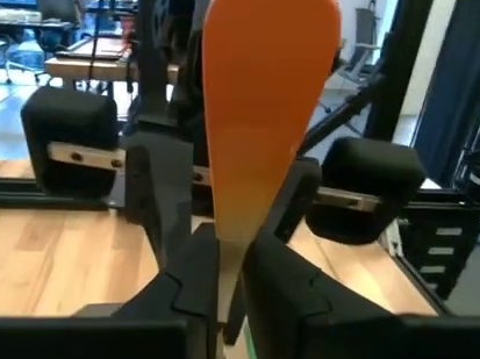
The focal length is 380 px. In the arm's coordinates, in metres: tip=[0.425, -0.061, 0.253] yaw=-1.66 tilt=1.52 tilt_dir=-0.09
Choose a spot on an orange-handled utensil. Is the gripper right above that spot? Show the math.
Orange-handled utensil: pixel (270, 93)
Where the gripper would land: below the image
Gap right in the image: about 0.003 m
Gap up in the image: about -0.023 m (measured in the arm's xy plane; from this camera angle, the point appears above the landing spot)
Image right, in the arm's axes = (cos(yaw), sin(yaw)) = (cos(-1.66), sin(-1.66)) = (-0.089, -0.996)
Image up, in the arm's axes = (-sin(yaw), cos(yaw)) = (0.996, -0.089)
Move = gap right * image right + gap up * image up = 0.003 * (-0.089, -0.996) + (-0.023) * (0.996, -0.089) = (-0.023, -0.001) m
Goal = tip + move = (0.425, -0.061) + (-0.023, -0.001) = (0.402, -0.062) m
Length of the move = sqrt((-0.023)^2 + (-0.001)^2) = 0.023 m
Lined up (within 0.02 m)? 0.023 >= 0.02, so no
